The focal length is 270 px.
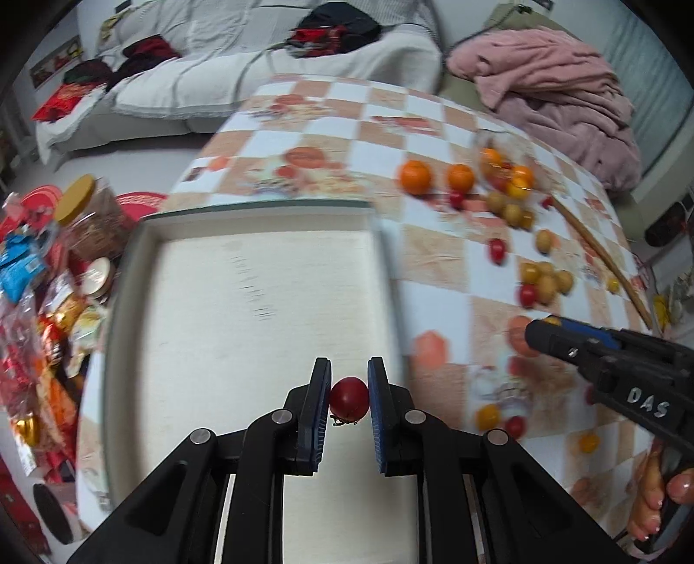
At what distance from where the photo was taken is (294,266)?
0.692 feet

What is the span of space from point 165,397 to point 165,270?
0.110m

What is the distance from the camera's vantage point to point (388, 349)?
0.173 metres

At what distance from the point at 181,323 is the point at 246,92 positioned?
0.911 m

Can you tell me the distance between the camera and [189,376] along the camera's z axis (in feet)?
0.536

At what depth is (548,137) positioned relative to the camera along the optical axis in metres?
0.469

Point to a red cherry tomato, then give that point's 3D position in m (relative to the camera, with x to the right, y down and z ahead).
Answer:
(348, 396), at (0.000, 0.040, 0.103)

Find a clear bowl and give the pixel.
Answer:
[505, 167]

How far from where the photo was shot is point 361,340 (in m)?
0.192

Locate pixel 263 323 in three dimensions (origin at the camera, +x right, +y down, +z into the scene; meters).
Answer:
(-0.063, 0.020, 0.188)

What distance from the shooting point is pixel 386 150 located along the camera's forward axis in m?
0.296

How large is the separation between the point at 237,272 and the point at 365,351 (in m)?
0.119

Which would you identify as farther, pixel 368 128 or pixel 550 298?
pixel 368 128

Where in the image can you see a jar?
(87, 217)

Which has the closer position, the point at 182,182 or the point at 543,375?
the point at 543,375

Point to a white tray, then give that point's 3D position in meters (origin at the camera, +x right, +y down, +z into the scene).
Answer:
(260, 278), at (-0.070, -0.014, 0.203)

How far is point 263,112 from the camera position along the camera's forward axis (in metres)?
0.316

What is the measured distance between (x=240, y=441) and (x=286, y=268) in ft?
0.522

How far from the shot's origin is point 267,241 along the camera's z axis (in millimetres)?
218

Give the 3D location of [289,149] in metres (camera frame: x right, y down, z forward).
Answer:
(-0.072, -0.176, 0.279)

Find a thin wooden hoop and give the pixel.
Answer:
[607,260]

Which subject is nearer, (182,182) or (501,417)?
(501,417)

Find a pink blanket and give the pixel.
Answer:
(551, 87)
